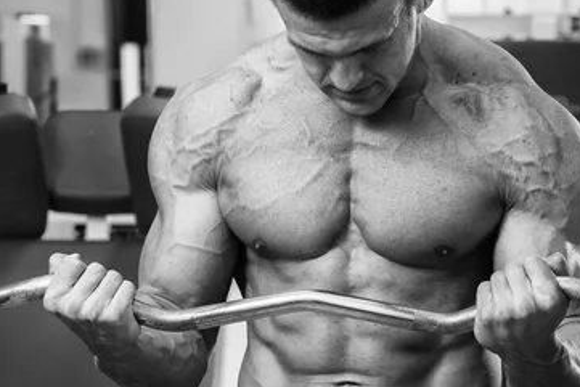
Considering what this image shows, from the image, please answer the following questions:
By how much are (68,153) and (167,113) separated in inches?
57.7

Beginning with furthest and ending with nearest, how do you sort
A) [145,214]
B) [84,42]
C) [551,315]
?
[84,42] > [145,214] > [551,315]

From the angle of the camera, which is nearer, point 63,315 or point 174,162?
point 63,315

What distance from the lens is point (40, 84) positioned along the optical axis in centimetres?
623

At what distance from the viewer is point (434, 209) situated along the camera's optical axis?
204 cm

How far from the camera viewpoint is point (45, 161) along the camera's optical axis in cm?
361

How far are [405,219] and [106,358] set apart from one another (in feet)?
1.46

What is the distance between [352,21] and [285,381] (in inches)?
21.4

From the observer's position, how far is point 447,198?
2.04 metres

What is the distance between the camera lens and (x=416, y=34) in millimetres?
2034

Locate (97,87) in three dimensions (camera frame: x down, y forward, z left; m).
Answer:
(-0.55, 7.78, 1.00)

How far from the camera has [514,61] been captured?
2147 mm

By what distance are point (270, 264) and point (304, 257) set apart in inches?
2.2

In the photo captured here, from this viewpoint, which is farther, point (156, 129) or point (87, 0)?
point (87, 0)

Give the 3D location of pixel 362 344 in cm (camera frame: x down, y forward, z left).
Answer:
(21, 208, -10)

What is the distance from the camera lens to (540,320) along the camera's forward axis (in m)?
1.67

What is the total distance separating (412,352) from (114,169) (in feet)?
5.43

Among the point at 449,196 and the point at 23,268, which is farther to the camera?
the point at 23,268

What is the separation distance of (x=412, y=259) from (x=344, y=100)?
243 mm

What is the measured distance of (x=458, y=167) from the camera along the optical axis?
2.06m

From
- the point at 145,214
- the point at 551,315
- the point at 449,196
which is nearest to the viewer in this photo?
the point at 551,315

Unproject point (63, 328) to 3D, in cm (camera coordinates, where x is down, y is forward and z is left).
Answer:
(32, 357, 54)

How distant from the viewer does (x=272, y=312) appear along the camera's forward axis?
5.84ft
